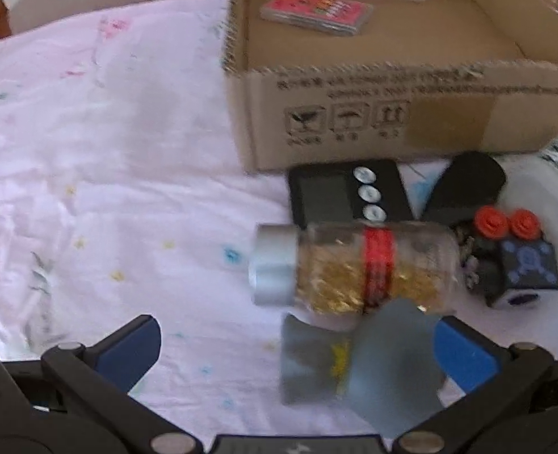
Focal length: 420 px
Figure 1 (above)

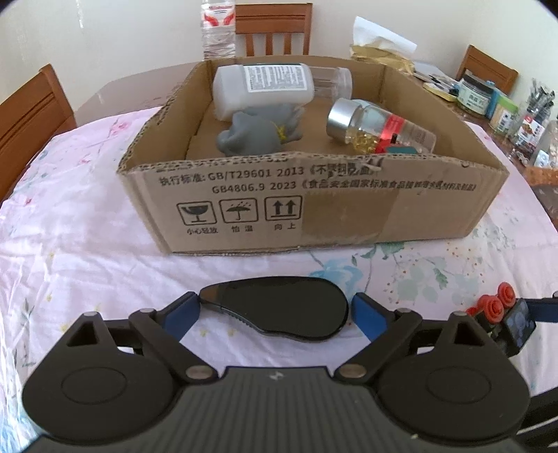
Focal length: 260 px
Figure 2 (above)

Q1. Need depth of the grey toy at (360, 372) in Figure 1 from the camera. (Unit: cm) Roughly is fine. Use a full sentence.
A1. The camera sees the grey toy at (360, 372) in Figure 1 at a depth of 16 centimetres.

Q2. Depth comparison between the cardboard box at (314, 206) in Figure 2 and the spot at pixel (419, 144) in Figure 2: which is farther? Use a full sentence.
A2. Between the cardboard box at (314, 206) in Figure 2 and the spot at pixel (419, 144) in Figure 2, the greater distance from the camera belongs to the spot at pixel (419, 144) in Figure 2.

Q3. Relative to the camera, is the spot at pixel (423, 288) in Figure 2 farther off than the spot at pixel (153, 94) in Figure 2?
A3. no

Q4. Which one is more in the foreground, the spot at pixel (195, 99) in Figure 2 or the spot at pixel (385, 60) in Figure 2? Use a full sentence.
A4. The spot at pixel (195, 99) in Figure 2 and the spot at pixel (385, 60) in Figure 2 differ in depth, and the closer of them is the spot at pixel (195, 99) in Figure 2.

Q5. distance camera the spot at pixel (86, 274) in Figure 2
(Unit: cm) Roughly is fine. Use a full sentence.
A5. From the lens, the spot at pixel (86, 274) in Figure 2 is about 16 centimetres away.

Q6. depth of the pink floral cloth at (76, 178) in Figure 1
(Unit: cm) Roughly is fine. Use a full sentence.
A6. Measured from the camera, the pink floral cloth at (76, 178) in Figure 1 is 26 centimetres away.

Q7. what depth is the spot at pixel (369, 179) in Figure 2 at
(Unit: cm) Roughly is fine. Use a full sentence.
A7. In camera coordinates, the spot at pixel (369, 179) in Figure 2 has a depth of 13 centimetres.

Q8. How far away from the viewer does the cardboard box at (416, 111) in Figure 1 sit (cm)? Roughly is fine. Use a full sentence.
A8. The depth of the cardboard box at (416, 111) in Figure 1 is 22 centimetres.

